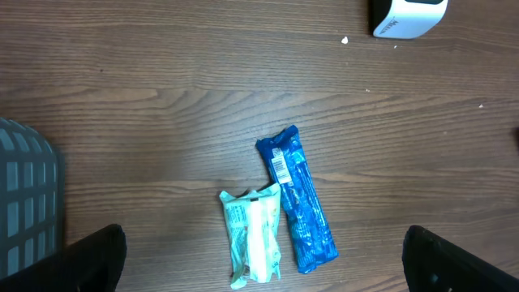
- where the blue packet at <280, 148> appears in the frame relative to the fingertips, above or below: above
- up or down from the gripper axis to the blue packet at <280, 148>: down
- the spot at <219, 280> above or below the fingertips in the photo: below
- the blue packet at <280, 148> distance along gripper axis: 24.4 centimetres
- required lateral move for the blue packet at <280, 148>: right
